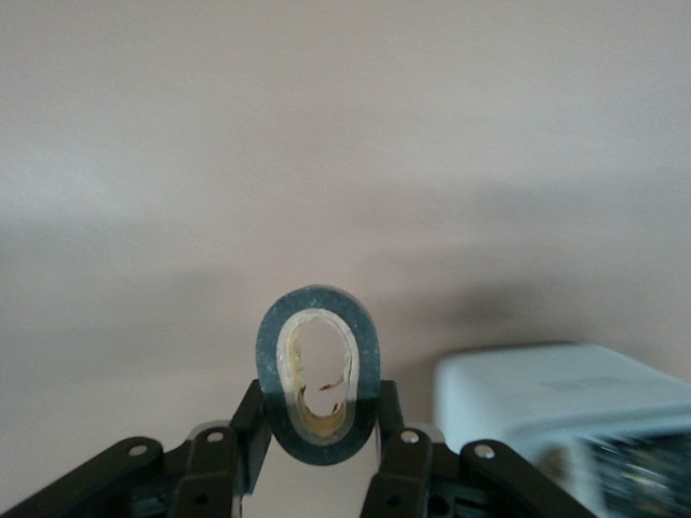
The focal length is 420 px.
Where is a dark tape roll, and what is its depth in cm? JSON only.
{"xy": [317, 439], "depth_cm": 14.7}
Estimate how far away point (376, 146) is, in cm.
29.6
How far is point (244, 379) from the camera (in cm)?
31.0
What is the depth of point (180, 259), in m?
0.292
